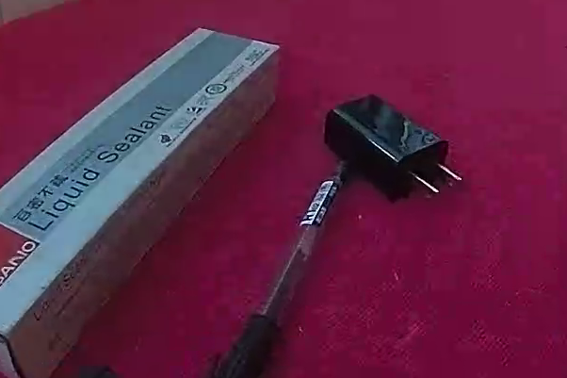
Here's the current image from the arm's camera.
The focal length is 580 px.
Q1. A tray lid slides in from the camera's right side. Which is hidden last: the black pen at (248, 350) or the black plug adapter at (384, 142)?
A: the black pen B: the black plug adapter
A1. A

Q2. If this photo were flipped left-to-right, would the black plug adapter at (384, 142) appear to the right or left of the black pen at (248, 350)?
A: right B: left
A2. B

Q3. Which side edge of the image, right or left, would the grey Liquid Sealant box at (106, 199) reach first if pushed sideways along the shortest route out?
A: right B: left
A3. B

